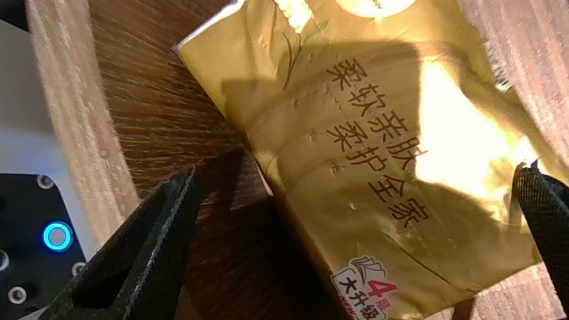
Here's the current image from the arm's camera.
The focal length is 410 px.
What's the camera depth reading for the point at column 498, row 306?

~18.4 cm

What's the distance to the point at column 498, row 255 from the camera position?

~11.9 cm

Tell me the distance between the point at column 151, row 115 and the point at column 498, row 255.

~12.2 cm

Is the point at column 151, row 115 more in the foreground than the point at column 455, row 288?

no

how far away is the point at column 79, row 137 from the point at column 498, row 306

~18.9 cm

How far off is the point at column 448, row 22 from whoever took this picture?

~12.1 cm

Looking at this photo, what's the depth of the point at column 79, row 137?

~12.7 cm

